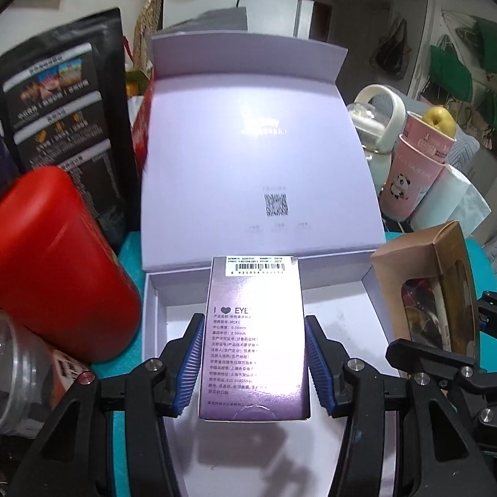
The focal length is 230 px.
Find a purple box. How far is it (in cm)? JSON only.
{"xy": [254, 364], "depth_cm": 9.7}
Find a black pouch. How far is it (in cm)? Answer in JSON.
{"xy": [77, 138], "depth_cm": 14.2}
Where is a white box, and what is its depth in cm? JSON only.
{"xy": [209, 76], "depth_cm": 20.3}
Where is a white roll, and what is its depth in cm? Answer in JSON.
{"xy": [443, 187], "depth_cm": 25.8}
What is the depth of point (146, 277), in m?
0.169
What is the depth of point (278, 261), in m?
0.130
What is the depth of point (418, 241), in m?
0.090
